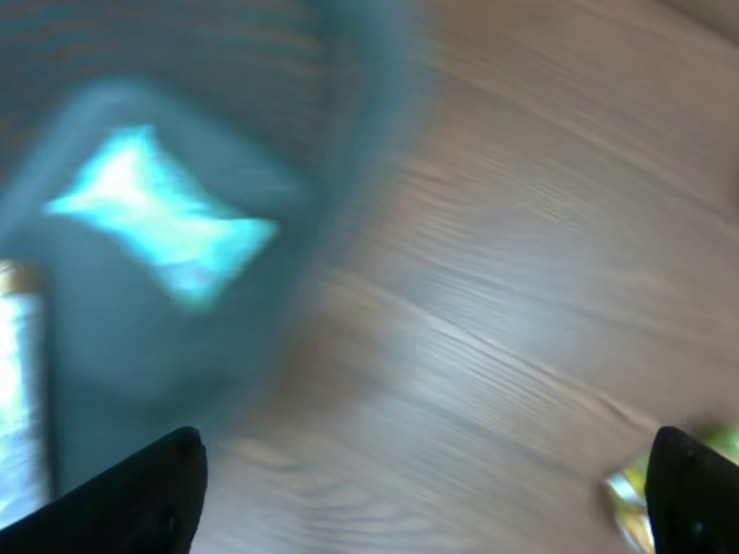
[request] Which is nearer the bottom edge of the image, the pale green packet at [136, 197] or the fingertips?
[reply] the fingertips
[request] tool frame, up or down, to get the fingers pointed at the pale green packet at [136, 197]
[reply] down
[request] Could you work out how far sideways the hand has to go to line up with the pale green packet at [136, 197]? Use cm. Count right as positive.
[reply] -22.2
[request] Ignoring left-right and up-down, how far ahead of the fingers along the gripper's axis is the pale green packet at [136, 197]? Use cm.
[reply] 30.7
